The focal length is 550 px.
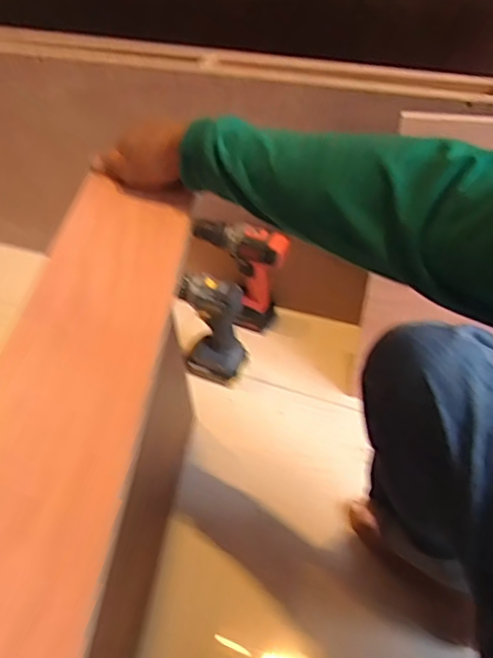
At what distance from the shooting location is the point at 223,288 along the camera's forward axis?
3.063ft

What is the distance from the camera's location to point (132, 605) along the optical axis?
2.508 feet

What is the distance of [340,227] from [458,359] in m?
0.167

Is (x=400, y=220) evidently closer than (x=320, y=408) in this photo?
Yes

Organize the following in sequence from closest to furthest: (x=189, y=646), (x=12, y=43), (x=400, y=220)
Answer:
(x=400, y=220)
(x=189, y=646)
(x=12, y=43)

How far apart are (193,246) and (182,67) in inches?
12.38

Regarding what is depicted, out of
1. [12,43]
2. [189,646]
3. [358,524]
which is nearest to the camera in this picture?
[189,646]

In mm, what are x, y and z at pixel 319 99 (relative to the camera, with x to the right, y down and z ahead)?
(105, -341, 818)

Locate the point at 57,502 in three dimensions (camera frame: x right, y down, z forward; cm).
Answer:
(-25.2, 22.8, 71.1)

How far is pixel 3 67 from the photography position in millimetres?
976

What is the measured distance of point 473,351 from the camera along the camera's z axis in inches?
19.60

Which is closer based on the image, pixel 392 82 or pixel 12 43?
pixel 392 82

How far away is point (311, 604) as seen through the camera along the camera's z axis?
2.589 feet

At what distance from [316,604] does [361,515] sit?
0.141 m

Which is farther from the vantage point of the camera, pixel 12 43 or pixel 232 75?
pixel 12 43

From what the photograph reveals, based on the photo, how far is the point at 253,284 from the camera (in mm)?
1079

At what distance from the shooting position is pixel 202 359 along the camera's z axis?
3.366ft

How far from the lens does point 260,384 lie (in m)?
1.035

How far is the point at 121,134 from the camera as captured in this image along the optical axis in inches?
41.91

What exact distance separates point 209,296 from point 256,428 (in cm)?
25.3

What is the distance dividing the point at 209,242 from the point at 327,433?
1.367ft

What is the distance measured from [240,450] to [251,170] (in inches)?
23.29

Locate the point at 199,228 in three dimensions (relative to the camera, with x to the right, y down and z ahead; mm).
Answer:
(-95, -194, 1051)
